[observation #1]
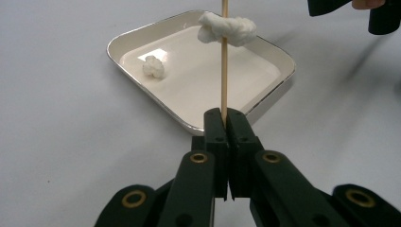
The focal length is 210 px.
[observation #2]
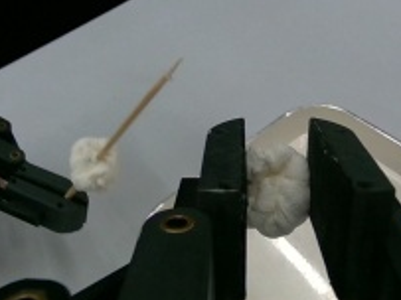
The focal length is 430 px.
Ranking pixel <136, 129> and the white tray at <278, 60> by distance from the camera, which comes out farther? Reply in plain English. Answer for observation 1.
I think the white tray at <278, 60>.

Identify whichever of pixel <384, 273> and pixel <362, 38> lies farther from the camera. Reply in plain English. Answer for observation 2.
Probably pixel <362, 38>.

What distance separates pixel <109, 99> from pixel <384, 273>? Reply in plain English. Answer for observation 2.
About 340 millimetres apart.

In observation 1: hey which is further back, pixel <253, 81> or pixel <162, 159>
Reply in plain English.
Pixel <253, 81> is deeper.

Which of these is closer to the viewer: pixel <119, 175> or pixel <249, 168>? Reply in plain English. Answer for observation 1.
Pixel <249, 168> is nearer.

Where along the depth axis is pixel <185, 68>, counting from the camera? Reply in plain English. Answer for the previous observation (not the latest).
It's roughly 210 millimetres from the lens.

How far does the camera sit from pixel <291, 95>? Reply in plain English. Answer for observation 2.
Its depth is about 311 millimetres.

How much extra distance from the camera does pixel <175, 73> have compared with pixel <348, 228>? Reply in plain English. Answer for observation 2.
Close to 307 millimetres.

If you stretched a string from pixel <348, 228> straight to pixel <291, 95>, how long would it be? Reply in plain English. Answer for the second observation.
Roughly 246 millimetres.

